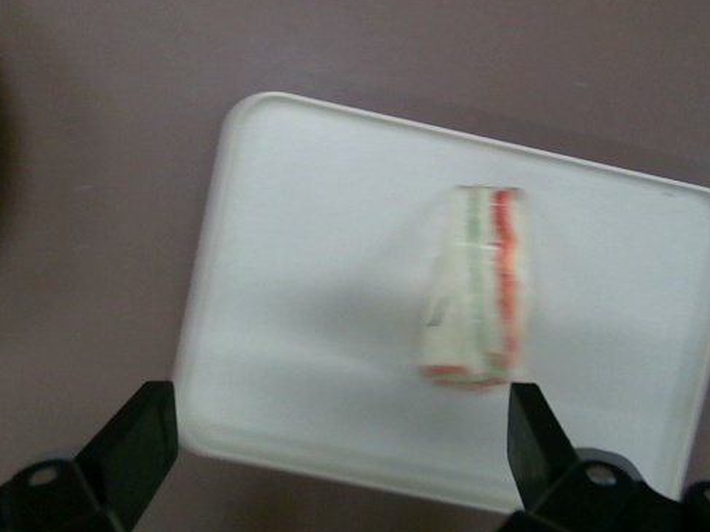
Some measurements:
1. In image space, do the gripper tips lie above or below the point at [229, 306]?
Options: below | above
below
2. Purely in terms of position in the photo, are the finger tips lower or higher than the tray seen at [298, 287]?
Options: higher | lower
lower
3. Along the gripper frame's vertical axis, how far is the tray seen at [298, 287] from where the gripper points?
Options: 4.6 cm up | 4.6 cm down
4.6 cm down
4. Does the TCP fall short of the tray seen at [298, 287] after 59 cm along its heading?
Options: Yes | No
No
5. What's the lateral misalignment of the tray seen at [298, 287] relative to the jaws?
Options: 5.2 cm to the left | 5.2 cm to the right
5.2 cm to the left
